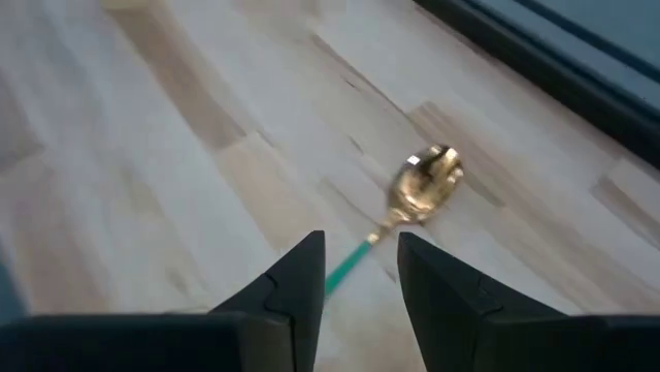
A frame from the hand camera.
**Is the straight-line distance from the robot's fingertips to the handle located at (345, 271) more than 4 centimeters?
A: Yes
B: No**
A

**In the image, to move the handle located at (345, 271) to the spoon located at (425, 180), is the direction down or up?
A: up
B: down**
A

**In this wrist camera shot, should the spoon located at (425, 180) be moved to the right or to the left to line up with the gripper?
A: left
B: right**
A

